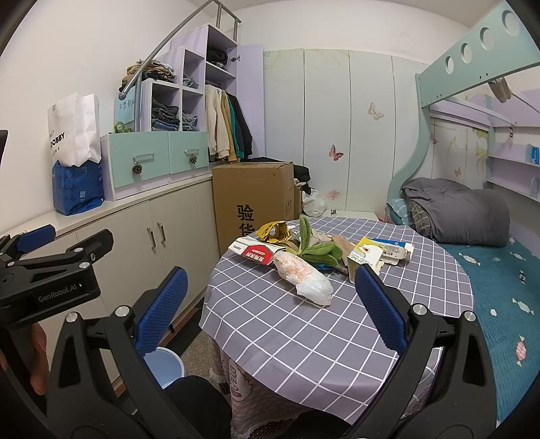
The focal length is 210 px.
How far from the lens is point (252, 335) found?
238 mm

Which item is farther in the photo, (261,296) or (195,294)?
(195,294)

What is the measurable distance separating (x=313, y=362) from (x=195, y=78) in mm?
1596

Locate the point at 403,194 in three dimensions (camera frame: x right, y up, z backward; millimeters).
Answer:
(1090, 120, -1469)

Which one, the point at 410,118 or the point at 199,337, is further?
the point at 410,118

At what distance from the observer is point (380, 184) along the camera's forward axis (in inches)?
62.94

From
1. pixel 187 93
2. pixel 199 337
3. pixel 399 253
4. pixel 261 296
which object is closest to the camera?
pixel 261 296

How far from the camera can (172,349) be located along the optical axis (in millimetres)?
812

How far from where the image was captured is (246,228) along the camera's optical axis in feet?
4.14

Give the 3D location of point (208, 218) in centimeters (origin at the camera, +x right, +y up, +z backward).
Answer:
(-39.3, -6.3, -126.8)

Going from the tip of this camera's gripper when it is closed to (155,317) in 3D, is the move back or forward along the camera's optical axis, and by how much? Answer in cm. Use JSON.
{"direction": "back", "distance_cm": 6.1}

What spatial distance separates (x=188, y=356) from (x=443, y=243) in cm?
155.4

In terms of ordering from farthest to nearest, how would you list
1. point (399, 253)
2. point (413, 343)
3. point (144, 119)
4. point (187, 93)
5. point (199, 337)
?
1. point (187, 93)
2. point (199, 337)
3. point (144, 119)
4. point (399, 253)
5. point (413, 343)

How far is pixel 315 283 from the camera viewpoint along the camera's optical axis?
0.991 ft

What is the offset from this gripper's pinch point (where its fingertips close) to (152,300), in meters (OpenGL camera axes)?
(-0.053, -0.003, 0.056)

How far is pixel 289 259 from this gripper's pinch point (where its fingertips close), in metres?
0.22

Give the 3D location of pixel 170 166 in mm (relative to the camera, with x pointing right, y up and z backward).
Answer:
(-547, 226, -1024)

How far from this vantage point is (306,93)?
156.0 cm

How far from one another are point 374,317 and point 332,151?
1.72 meters

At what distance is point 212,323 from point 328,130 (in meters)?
1.66

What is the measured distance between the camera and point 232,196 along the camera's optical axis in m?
1.23

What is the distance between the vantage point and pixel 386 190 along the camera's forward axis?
62.85 inches

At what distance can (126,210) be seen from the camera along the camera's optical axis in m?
0.68

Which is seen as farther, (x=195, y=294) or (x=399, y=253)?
(x=195, y=294)

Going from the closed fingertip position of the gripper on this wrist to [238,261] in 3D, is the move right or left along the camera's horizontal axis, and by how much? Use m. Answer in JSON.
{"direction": "left", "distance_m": 0.070}

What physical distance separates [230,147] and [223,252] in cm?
72.4

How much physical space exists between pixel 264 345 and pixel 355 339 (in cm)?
11.9
